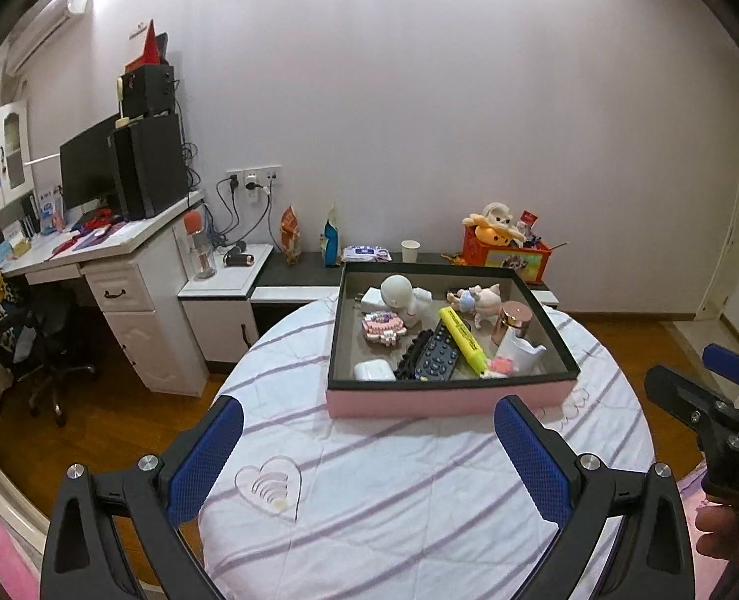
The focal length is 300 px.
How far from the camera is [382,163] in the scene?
1119 mm

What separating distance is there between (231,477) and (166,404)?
1.173m

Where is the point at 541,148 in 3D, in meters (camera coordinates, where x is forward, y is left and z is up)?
(1.048, -0.751, 0.668)

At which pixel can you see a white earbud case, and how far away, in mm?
(374,371), 327 mm

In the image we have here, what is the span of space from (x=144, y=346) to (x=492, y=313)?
117.0 cm

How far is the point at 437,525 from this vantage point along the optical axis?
0.672 ft

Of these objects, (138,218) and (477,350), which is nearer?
(477,350)

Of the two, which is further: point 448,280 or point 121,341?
point 121,341

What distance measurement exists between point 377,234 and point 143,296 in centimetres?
95.5

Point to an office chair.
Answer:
[44,351]

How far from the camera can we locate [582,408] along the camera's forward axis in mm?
296

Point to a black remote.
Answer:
(435, 358)

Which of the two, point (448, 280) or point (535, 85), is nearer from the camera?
point (448, 280)

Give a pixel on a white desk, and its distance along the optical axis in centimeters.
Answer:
(123, 277), 74.3 centimeters

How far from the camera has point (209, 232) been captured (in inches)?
47.43

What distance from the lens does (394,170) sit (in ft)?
3.728

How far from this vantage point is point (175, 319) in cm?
97.0

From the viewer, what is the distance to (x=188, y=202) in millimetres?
1021

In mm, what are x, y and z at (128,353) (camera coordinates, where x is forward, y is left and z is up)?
(941, 990, -211)

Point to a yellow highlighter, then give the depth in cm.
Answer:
[465,339], 35.7 cm

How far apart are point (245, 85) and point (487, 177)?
1.060 metres

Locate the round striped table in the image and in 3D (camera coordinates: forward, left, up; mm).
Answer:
(423,503), at (223, -49, -181)

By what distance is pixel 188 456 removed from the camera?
2.63 inches
